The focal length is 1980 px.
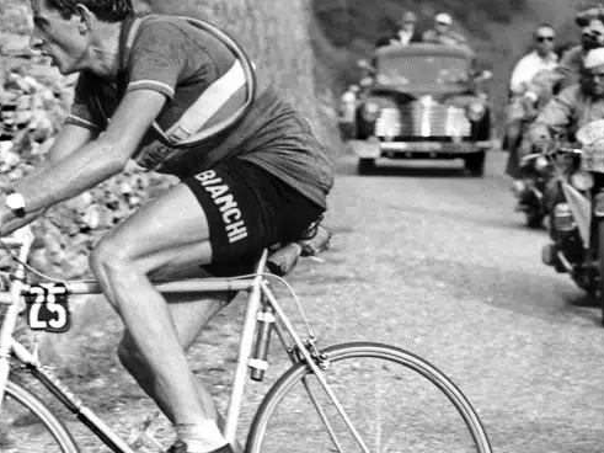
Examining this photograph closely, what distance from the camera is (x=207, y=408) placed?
17.1 ft

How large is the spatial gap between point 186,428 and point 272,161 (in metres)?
0.76

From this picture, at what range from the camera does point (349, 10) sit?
5680cm

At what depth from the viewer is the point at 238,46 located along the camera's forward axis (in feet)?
17.7

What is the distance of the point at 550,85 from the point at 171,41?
10972 mm

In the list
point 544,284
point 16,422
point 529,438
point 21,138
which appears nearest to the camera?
point 16,422

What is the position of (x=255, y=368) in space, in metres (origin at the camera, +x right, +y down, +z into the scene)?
(-0.12, 0.38, 5.31)

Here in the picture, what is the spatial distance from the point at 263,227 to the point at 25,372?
727 millimetres

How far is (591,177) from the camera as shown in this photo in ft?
40.8

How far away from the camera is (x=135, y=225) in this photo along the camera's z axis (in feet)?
16.5

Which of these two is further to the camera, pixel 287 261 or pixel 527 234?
pixel 527 234

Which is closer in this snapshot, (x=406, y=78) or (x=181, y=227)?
(x=181, y=227)

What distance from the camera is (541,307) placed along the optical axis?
12.8 metres

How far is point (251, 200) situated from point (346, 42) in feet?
168

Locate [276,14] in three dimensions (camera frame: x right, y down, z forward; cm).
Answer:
(-39, -325, 3044)

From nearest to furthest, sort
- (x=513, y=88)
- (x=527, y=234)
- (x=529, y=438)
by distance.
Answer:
(x=529, y=438) → (x=527, y=234) → (x=513, y=88)

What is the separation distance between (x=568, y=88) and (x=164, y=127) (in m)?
8.54

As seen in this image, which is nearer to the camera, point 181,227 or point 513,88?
point 181,227

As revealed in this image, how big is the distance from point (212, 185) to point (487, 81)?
2324 cm

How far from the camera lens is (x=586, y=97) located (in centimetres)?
1334

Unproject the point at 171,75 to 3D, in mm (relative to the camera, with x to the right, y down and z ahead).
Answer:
(-331, -384, 5078)

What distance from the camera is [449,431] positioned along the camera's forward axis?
214 inches

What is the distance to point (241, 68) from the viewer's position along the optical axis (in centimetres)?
532
